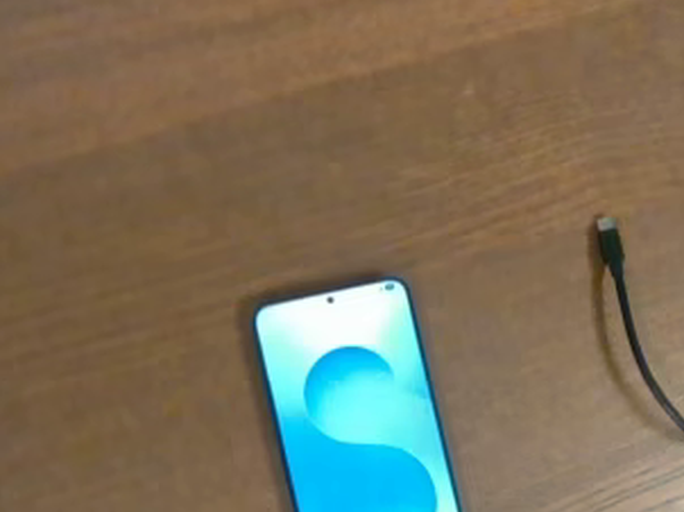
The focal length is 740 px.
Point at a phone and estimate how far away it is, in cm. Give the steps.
Location: (345, 365)
Opposite edges: (288, 473), (443, 437)
Size in the image = sqrt((443 - 288)**2 + (473 - 437)**2) = 159 px
Physical size ~ 7.4 cm
Distance = focal length * physical size / size in the image = 740 * 7.4 / 159 = 34.4 cm
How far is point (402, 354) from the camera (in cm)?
35.1
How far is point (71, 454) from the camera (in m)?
0.329
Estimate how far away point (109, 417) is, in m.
0.333
